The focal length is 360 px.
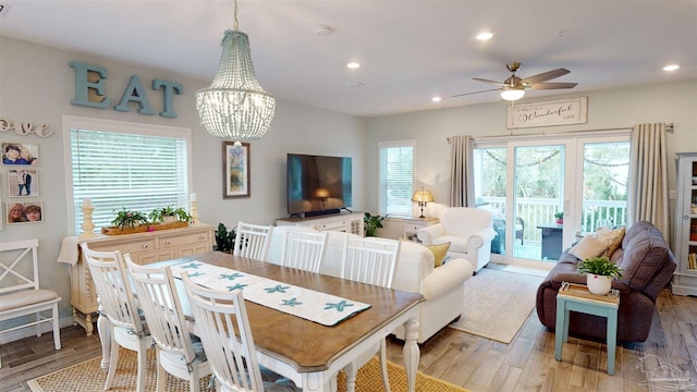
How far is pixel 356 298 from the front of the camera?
2.17 metres

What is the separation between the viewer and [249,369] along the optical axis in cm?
154

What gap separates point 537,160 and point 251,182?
4545 millimetres

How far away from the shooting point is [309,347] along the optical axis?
62.3 inches

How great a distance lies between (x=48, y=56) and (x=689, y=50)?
6230 millimetres

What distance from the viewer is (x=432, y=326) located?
3.26 m

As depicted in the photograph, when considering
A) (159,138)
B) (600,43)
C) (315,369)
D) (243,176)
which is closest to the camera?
(315,369)

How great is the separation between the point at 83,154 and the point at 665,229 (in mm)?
7043

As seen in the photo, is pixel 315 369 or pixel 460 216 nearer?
pixel 315 369

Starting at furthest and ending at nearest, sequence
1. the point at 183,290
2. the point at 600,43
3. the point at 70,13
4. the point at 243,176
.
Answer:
1. the point at 243,176
2. the point at 600,43
3. the point at 70,13
4. the point at 183,290

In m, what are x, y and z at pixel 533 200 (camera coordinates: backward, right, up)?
(-5.96, 3.03, -0.08)

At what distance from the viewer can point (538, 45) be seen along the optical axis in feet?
11.1

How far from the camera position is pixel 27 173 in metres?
3.35

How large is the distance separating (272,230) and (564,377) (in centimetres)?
262

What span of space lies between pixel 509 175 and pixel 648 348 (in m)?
3.35

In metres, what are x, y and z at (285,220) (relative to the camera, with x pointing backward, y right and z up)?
(-5.74, -0.99, -0.39)

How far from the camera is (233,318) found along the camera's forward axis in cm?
180

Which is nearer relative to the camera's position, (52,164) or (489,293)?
(52,164)

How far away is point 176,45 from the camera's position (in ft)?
11.2

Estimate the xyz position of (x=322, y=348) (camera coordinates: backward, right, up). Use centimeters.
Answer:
(-157, -11, -66)

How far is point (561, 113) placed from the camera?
552 centimetres

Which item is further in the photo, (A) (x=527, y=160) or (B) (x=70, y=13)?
(A) (x=527, y=160)

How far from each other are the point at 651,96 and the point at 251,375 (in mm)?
6052
